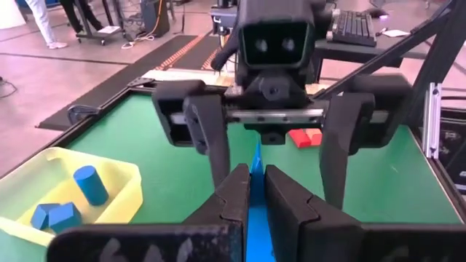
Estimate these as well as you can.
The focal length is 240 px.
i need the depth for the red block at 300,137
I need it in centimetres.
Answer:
48.1 centimetres
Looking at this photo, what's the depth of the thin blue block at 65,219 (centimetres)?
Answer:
32.0 centimetres
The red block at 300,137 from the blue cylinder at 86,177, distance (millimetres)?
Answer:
381 millimetres
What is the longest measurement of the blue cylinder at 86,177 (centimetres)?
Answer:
6.8 centimetres
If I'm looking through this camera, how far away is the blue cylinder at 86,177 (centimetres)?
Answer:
34.2 centimetres
